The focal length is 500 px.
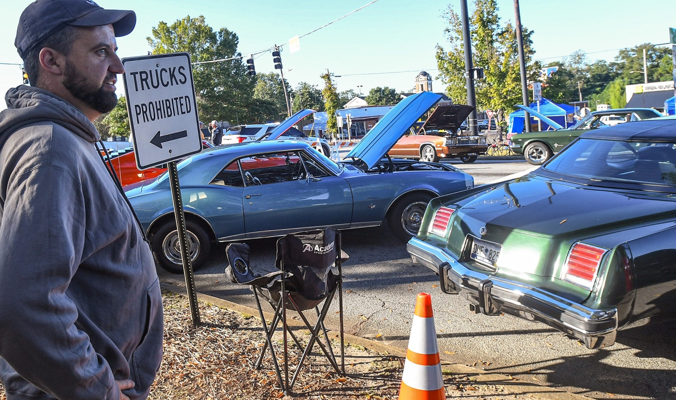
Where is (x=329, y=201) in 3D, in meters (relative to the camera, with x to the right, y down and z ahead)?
(-0.11, 0.01, 6.41)

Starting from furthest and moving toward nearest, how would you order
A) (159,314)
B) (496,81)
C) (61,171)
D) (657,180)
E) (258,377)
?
(496,81)
(657,180)
(258,377)
(159,314)
(61,171)

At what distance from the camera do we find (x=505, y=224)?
144 inches

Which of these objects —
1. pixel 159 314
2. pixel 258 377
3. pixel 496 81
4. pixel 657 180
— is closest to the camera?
pixel 159 314

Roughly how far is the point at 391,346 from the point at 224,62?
62.4 m

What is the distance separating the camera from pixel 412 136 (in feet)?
60.5

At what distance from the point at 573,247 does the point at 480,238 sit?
0.75 m

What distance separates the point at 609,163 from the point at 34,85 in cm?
440

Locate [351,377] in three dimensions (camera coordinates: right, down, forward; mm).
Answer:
(85, 1146, 3219)

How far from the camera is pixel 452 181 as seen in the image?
689 centimetres

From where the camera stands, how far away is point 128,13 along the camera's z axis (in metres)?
1.53

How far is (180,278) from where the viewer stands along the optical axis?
20.3ft

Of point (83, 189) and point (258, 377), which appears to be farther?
point (258, 377)

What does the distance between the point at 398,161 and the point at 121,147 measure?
17.9 metres

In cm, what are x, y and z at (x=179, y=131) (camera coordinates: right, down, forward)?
(-121, -53, 380)

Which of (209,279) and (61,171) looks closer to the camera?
(61,171)

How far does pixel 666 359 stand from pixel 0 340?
399 centimetres

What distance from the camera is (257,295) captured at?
334 cm

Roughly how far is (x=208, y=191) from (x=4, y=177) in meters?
5.00

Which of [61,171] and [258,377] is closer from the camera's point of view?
[61,171]

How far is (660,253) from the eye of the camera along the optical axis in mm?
3061

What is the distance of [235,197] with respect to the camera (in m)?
6.18

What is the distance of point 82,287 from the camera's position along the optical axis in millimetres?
1294
